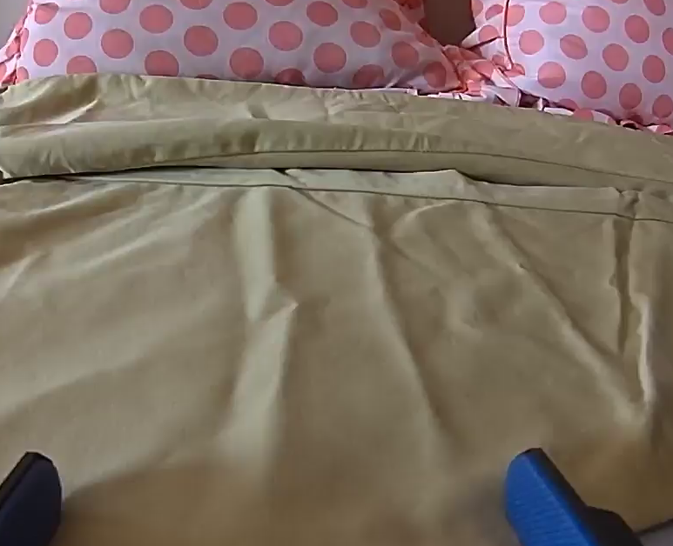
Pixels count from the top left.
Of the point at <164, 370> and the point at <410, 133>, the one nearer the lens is the point at <164, 370>.
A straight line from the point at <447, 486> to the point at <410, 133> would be 21.7 cm long.
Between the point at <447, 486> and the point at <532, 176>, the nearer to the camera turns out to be the point at <447, 486>.
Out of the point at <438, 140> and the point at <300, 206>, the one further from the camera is the point at <438, 140>.
